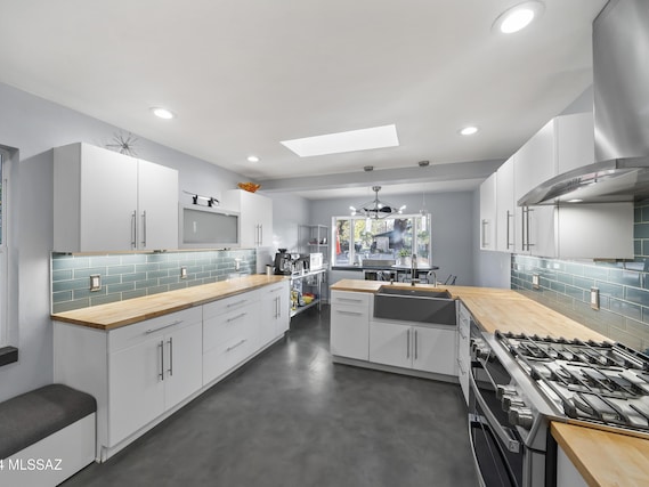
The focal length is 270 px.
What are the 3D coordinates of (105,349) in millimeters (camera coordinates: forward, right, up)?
(1666, -1358, -658)

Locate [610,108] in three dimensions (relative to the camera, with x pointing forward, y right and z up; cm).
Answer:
(111, 121, 57)

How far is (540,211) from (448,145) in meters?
1.30

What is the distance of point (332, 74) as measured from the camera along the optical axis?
1618 millimetres

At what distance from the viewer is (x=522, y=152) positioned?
1885 millimetres

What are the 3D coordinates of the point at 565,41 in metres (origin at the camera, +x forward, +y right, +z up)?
(1.31, 1.19, 1.00)

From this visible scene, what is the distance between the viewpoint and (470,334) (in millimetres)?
2119

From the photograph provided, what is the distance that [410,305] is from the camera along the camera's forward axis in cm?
264

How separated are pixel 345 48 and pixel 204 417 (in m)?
2.69

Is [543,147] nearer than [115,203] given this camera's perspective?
Yes

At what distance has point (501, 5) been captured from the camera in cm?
112

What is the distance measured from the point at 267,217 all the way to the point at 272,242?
0.40m

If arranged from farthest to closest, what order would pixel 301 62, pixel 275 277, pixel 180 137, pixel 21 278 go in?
pixel 275 277 > pixel 180 137 > pixel 21 278 > pixel 301 62

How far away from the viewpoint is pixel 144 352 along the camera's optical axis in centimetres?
186

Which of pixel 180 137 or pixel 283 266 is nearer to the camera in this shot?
pixel 180 137

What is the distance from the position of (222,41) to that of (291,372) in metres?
2.80

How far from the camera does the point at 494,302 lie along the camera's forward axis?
231 centimetres

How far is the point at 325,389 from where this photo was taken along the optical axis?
2.50 metres

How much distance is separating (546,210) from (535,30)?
0.96 meters

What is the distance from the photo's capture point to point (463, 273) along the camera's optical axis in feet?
17.6

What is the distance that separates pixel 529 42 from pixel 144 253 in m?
3.20

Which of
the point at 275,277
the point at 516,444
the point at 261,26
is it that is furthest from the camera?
the point at 275,277

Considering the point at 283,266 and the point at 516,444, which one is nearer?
the point at 516,444
